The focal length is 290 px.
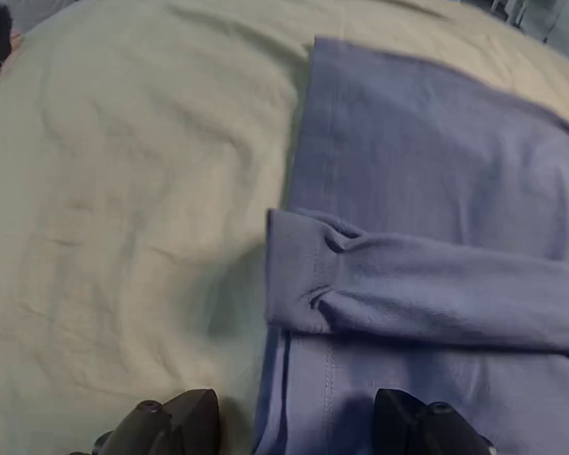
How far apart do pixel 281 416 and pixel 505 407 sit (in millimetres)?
131

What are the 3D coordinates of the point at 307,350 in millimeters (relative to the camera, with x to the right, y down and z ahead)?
(10, 56, 126)

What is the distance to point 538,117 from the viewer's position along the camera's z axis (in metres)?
0.25

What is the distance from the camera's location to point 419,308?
0.13 metres

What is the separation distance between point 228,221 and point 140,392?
0.08 metres

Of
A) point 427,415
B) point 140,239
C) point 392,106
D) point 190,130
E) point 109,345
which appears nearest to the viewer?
point 427,415

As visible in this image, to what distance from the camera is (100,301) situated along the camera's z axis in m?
0.11

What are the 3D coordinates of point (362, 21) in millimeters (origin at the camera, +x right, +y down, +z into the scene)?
(88, -254, 295)

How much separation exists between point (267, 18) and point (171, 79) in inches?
6.29

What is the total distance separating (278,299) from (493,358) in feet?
0.43

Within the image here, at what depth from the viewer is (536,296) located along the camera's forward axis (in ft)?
0.45

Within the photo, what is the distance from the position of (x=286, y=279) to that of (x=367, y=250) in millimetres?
47

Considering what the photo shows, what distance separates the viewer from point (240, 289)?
0.375 feet

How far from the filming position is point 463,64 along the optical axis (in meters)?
0.26

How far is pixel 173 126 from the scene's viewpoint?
17.0 cm

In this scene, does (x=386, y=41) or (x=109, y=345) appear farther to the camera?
(x=386, y=41)

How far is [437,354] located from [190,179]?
0.522 feet

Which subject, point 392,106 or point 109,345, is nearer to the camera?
point 109,345

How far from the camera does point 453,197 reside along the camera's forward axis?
7.08 inches

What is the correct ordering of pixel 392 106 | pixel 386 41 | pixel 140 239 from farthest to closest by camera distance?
pixel 386 41, pixel 392 106, pixel 140 239

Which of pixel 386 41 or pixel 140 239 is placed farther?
pixel 386 41

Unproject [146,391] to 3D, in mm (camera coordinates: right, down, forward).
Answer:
(-54, 60, 91)

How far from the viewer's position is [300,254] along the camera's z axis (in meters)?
0.14
